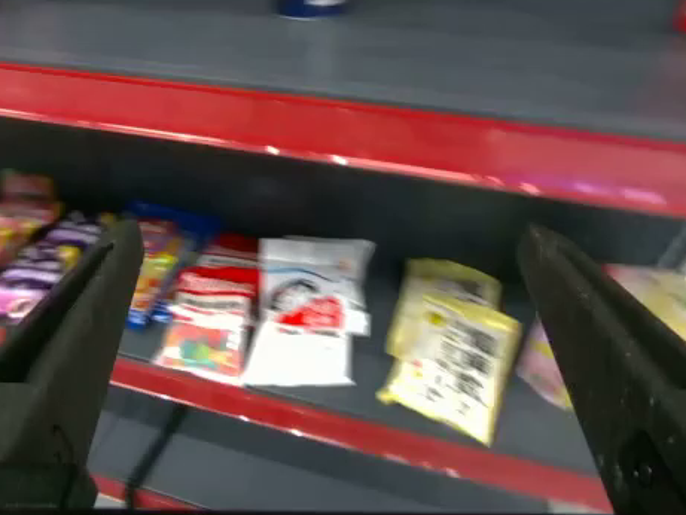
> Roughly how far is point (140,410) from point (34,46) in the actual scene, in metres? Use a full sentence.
The actual distance between point (140,410) and point (34,46) is close to 0.846 metres.
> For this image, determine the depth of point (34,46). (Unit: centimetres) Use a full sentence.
The range from the camera to point (34,46) is 35.8 centimetres.
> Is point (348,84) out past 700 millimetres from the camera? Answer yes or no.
no
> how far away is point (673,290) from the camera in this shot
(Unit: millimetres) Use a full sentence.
The range from the camera to point (673,290) is 542 millimetres.
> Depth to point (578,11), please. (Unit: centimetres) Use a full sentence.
Point (578,11) lies at roughly 48.4 centimetres from the camera.
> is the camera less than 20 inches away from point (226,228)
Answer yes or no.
no
